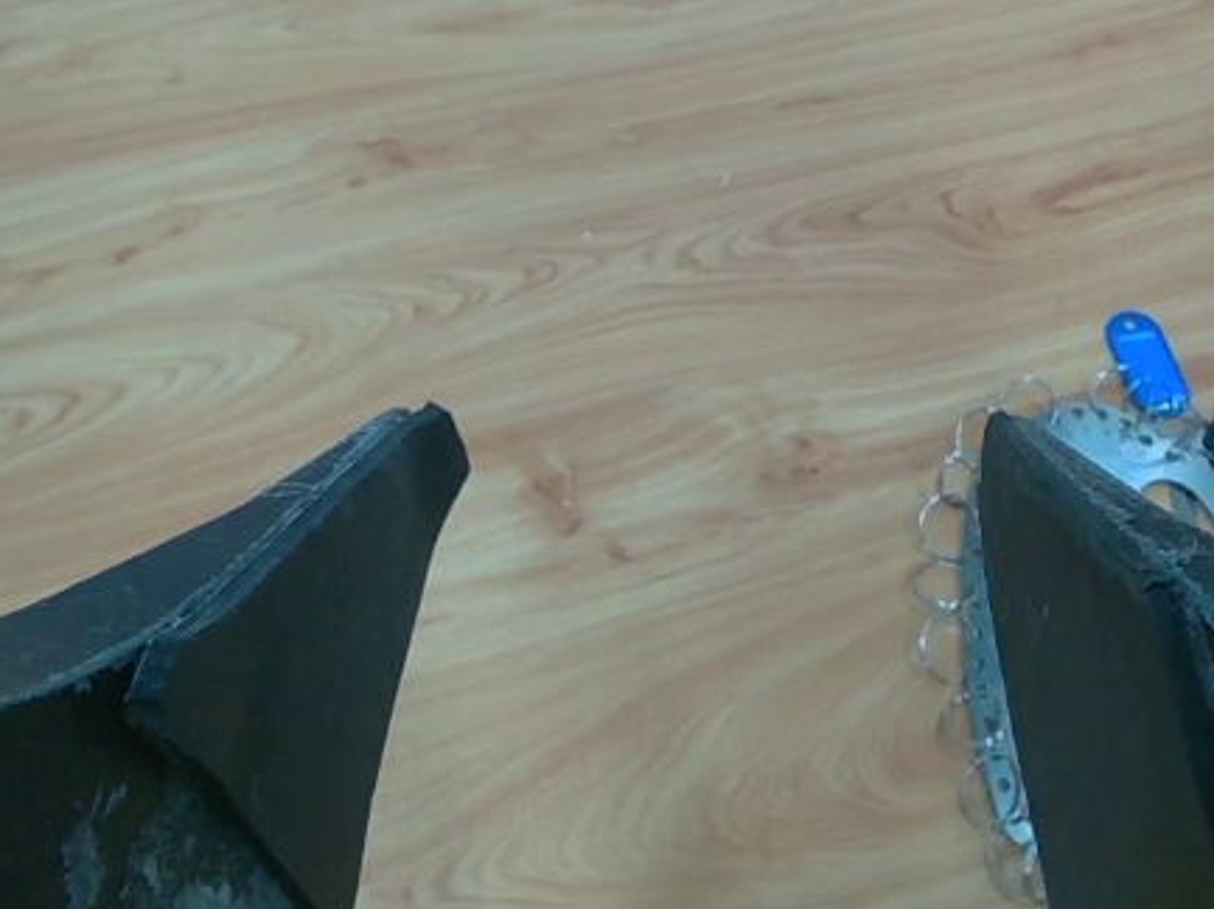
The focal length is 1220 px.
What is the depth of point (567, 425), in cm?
44.8
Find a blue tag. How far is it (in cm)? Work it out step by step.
Location: (1134, 335)
Opposite edges: (1120, 312), (1173, 417)
Apparent size = √((1173 - 1120)² + (417 - 312)²) = 118 px
Real size ≈ 4.6 cm
Depth = focal length · real size / apparent size = 1220 · 4.6 / 118 = 47.6 cm
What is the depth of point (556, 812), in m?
0.370
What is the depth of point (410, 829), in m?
0.367
